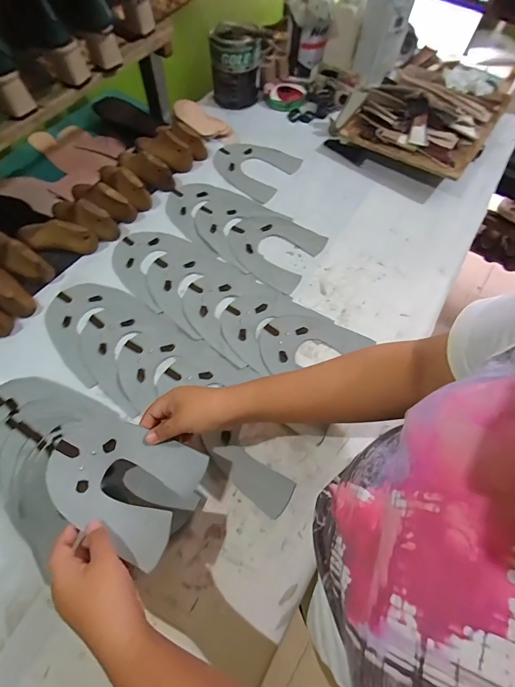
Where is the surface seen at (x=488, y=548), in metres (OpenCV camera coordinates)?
(0.105, 0.093, 0.154)

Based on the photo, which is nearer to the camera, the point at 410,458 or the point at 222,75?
the point at 410,458

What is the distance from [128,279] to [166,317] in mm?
102

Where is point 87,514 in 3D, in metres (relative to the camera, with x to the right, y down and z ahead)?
(-0.176, 0.177, 0.353)

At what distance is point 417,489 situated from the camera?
0.641 feet

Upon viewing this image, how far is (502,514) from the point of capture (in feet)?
0.51

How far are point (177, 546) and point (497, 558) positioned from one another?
0.37 metres

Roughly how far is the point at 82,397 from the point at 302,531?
351mm

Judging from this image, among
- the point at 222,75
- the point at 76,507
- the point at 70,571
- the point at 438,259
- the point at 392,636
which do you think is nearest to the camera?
the point at 392,636

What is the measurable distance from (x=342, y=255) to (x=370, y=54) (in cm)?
57.1

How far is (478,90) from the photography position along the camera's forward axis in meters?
0.77

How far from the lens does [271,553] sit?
1.359 feet

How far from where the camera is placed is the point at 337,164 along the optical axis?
0.73 meters

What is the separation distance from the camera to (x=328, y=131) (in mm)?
765

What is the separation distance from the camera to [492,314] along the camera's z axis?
11.01 inches

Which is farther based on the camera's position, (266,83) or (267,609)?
(266,83)

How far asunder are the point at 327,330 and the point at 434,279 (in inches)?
8.63

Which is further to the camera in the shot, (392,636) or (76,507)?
(76,507)

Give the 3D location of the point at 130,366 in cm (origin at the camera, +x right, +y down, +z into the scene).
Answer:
(-19.2, 3.5, 51.6)

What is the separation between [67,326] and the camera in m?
0.54

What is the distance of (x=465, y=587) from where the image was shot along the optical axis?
153mm

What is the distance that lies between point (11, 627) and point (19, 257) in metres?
0.49

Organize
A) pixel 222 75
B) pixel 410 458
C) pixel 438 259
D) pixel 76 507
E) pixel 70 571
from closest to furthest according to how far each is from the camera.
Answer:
pixel 410 458 < pixel 70 571 < pixel 76 507 < pixel 438 259 < pixel 222 75
